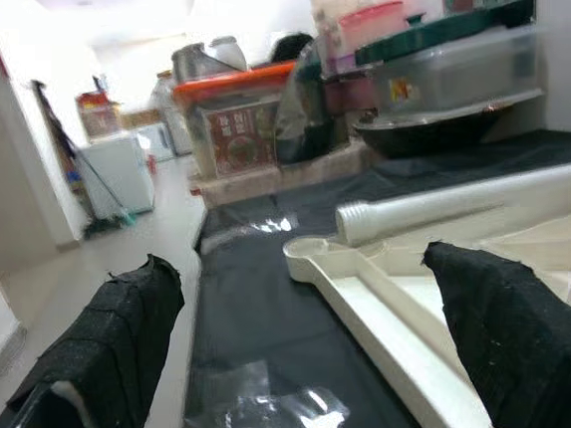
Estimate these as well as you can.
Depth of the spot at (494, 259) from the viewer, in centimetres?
8.6 cm

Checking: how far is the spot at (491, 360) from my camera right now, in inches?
3.1 in

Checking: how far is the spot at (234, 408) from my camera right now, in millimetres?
332 mm

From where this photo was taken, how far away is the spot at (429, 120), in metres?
0.931 m

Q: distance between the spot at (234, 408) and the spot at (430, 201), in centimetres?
35.4 cm

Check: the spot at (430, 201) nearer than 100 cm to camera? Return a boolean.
true

